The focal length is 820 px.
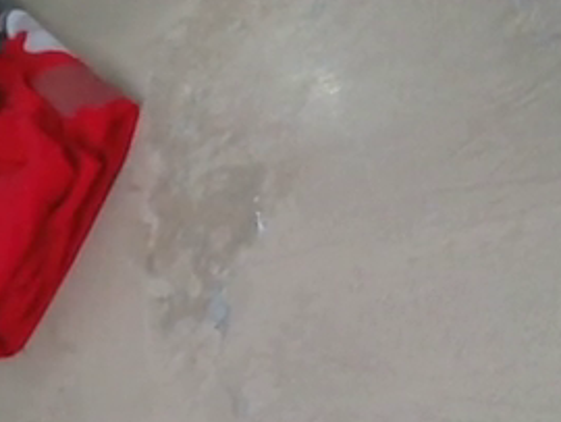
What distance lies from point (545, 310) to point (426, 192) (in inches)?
2.54

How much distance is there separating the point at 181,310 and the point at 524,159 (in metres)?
0.17

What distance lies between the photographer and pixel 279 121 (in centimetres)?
36.5

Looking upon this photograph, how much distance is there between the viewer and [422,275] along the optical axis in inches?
11.78

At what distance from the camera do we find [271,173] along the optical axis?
0.36 meters

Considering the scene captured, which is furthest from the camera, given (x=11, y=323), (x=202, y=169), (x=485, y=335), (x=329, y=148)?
(x=11, y=323)

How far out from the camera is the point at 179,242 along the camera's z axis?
0.39m

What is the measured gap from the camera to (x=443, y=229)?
298 mm

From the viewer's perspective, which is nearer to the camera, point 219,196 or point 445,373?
point 445,373

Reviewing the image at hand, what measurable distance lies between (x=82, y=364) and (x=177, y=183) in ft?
0.35

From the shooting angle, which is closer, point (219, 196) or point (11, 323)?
point (219, 196)

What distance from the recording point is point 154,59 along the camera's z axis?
17.11 inches

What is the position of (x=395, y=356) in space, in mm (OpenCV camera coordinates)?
(42, 54, 298)

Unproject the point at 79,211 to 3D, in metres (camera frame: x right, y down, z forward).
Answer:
(-0.103, 0.000, 0.420)

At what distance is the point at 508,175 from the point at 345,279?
0.07 metres

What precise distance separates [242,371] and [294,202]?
0.07 metres

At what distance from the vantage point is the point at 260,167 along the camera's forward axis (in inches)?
14.40

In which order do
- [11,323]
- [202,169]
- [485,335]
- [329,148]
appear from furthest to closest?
[11,323]
[202,169]
[329,148]
[485,335]

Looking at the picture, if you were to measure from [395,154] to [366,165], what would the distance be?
1.4cm

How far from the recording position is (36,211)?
15.92 inches

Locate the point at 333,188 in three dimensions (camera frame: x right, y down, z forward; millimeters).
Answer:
(22, -9, 336)

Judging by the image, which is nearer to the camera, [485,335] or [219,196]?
[485,335]

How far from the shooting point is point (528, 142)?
0.28 m
